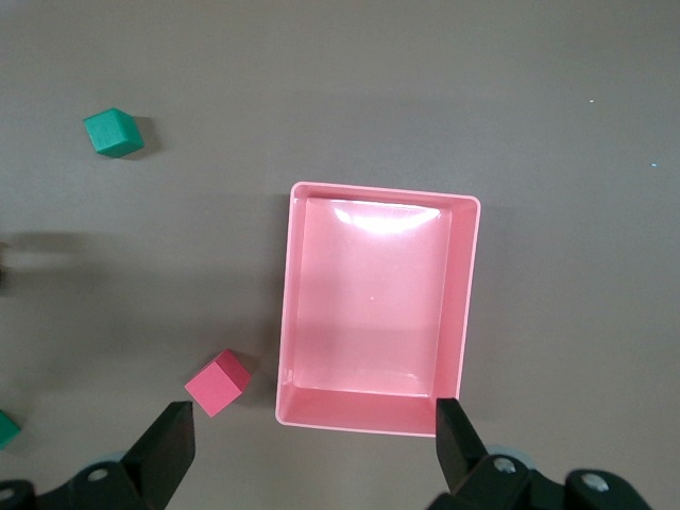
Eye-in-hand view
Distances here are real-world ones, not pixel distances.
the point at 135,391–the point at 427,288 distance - 49 centimetres
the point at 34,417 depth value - 65 centimetres
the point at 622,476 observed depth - 65 centimetres
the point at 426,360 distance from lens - 63 centimetres
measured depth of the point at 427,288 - 62 centimetres
